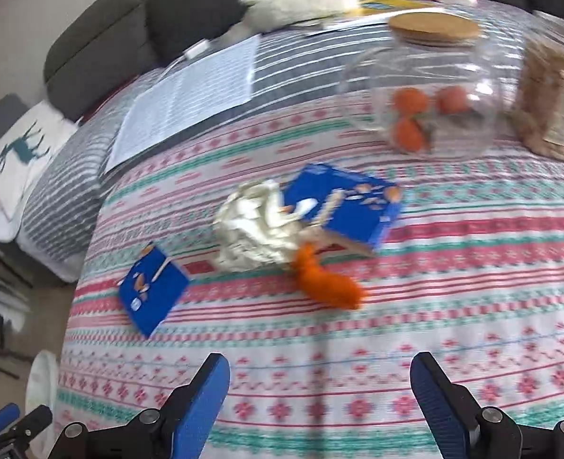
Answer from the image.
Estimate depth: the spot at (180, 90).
Around 446 mm.

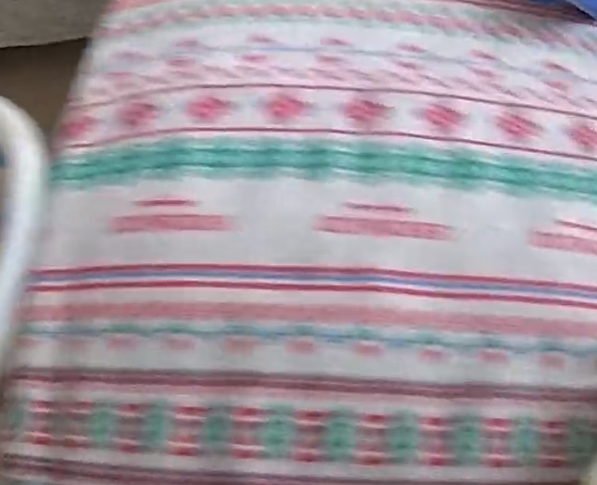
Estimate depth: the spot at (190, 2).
Around 242 mm.

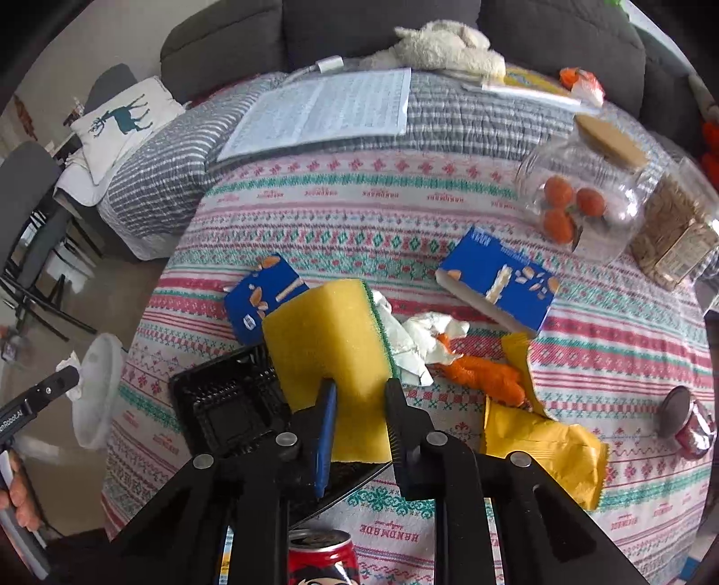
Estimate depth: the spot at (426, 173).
Around 285 mm.

